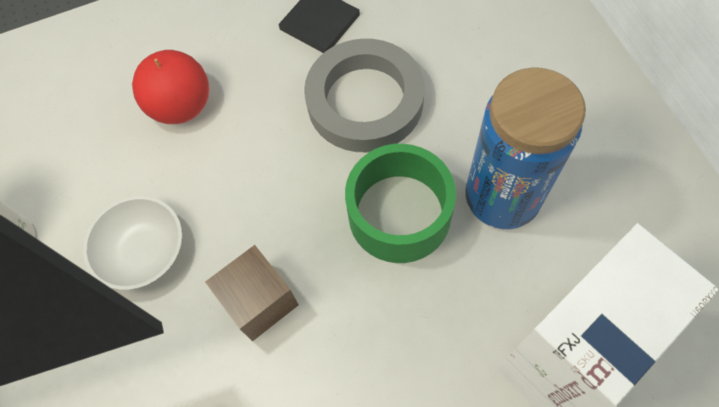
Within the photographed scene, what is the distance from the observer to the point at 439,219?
504 mm

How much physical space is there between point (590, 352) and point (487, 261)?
0.604ft

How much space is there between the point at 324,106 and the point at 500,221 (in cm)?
19.3

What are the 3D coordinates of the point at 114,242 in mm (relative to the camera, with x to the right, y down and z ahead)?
(-219, 35, 555)

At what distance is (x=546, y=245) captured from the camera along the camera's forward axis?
0.541m

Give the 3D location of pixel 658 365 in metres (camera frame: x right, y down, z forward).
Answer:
(0.239, 0.129, 0.496)

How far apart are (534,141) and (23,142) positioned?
48.8cm

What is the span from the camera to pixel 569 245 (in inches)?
21.25

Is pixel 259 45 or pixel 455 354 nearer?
pixel 455 354

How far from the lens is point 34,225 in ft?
1.879

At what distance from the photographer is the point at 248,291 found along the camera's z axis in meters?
0.487

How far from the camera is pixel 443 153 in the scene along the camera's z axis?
58.2 centimetres

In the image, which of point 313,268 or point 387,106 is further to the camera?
point 387,106

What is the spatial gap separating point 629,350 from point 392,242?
0.647 feet

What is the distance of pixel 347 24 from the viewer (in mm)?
637

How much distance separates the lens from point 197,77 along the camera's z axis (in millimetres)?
571

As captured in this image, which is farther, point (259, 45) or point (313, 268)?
point (259, 45)
